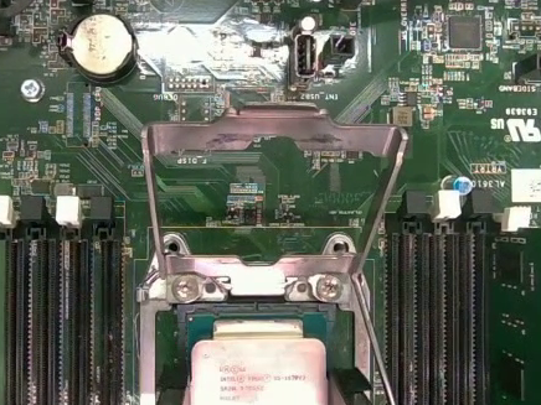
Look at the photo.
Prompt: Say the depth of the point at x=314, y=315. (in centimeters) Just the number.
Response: 16.1

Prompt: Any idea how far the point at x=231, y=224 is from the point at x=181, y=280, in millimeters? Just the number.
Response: 25

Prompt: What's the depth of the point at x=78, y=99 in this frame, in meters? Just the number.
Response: 0.159

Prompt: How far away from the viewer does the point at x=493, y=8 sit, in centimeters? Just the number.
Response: 17.6

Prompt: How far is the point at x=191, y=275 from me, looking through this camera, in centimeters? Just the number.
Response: 15.8

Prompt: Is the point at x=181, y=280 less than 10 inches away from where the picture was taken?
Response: yes

